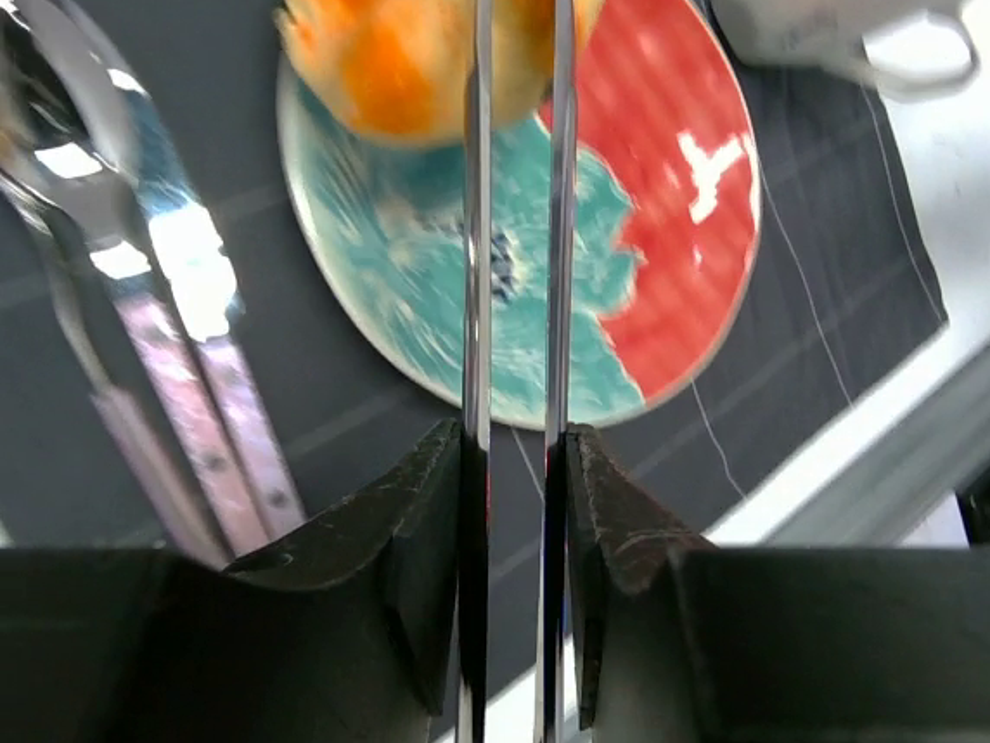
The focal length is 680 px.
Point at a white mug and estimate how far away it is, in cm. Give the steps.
Location: (793, 0)
Edges: (717, 19), (963, 19)
Size in pixels = 963 - 717 = 246 px
Real size ≈ 11.0 cm
Depth = focal length · real size / size in pixels = 680 · 11.0 / 246 = 30.4 cm
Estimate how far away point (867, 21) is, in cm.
29.9
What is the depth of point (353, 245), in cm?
24.0
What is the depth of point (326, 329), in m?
0.252
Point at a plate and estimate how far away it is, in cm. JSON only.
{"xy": [667, 156], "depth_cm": 32.0}
